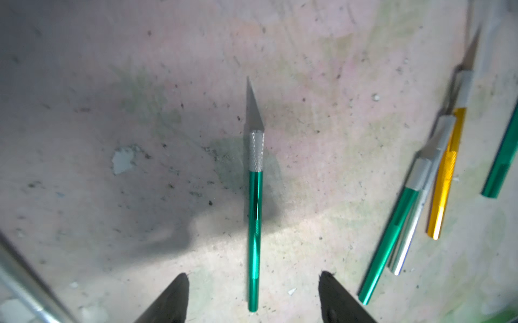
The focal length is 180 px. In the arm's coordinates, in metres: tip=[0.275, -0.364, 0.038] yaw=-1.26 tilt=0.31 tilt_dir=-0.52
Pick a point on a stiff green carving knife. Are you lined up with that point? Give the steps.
Stiff green carving knife: at (256, 126)
Going straight down, the gripper lands at: (247, 252)
Offset right in the picture ≈ 0.006 m
Offset up in the picture ≈ 0.071 m
Picture right, in the arm's axes = (cos(yaw), sin(yaw)) = (cos(-1.26), sin(-1.26)) = (0.306, -0.952)
Picture up, in the arm's axes = (-sin(yaw), cos(yaw)) = (0.952, 0.306)
Move = offset right × picture right + offset up × picture up = 0.006 × (0.306, -0.952) + 0.071 × (0.952, 0.306) = (0.069, 0.016) m
Goal = tip + move = (0.275, -0.364) + (0.069, 0.016) = (0.344, -0.348) m
Length of the move = √(0.069² + 0.016²) = 0.071 m
Lined up (within 0.02 m)? 0.071 ≥ 0.02, so no
